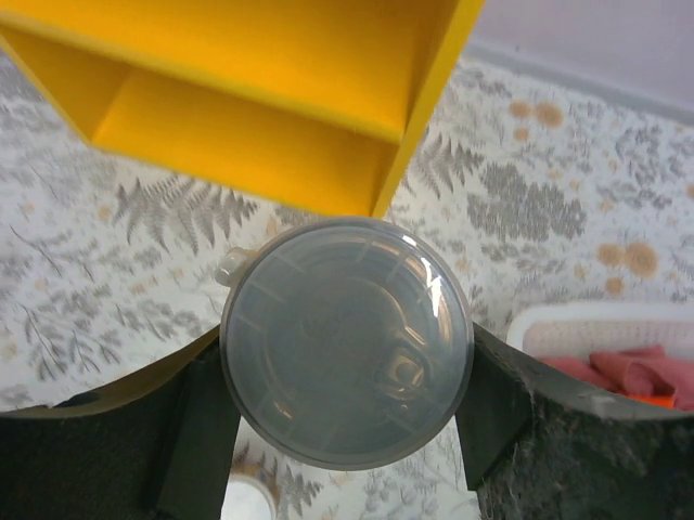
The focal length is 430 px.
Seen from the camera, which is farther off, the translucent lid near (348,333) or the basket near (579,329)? The basket is the more distant one.
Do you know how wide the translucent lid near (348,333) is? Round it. I'd put it at 0.06 metres.
